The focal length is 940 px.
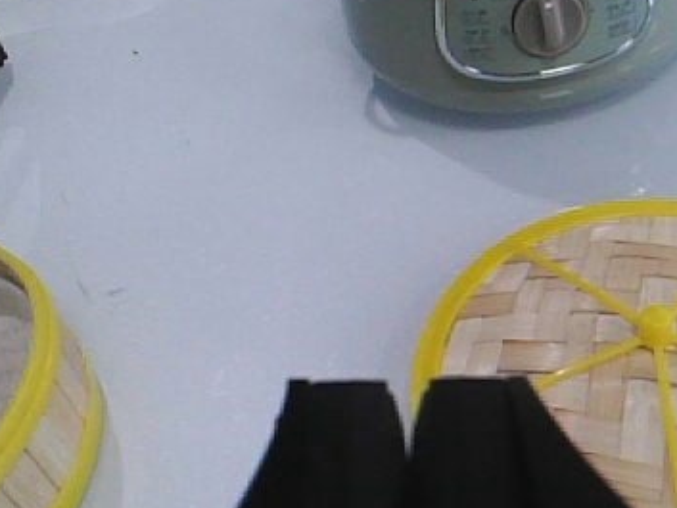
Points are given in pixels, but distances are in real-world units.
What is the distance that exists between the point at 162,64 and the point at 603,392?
0.45 metres

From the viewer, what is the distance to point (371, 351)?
0.48 meters

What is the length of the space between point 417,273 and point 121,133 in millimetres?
263

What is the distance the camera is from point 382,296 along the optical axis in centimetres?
50.3

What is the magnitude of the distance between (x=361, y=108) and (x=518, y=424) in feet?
1.76

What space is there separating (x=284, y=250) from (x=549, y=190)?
15.5cm

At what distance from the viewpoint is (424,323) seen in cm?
48.4

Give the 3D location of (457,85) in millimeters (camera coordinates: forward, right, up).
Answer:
(549, 70, 100)

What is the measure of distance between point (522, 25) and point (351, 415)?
0.43 m

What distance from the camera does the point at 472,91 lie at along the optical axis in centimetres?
54.7

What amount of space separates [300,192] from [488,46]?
14.5cm

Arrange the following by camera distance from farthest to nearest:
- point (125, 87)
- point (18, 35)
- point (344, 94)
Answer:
point (18, 35), point (125, 87), point (344, 94)

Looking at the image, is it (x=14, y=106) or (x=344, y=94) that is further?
(x=14, y=106)

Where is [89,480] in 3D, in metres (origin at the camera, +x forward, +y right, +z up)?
(0.457, -0.115, -0.104)

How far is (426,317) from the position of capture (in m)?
0.49

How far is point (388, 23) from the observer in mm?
551

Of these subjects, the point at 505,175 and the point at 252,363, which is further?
the point at 505,175

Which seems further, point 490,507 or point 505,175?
point 505,175

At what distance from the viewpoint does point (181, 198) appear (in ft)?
1.96

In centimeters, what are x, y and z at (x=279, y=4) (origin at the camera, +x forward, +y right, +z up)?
(74.2, -4.7, 19.7)

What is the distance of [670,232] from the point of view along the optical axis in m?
0.45

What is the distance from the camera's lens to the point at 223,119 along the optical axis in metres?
0.65

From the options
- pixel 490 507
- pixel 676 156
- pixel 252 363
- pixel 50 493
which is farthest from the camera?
pixel 676 156
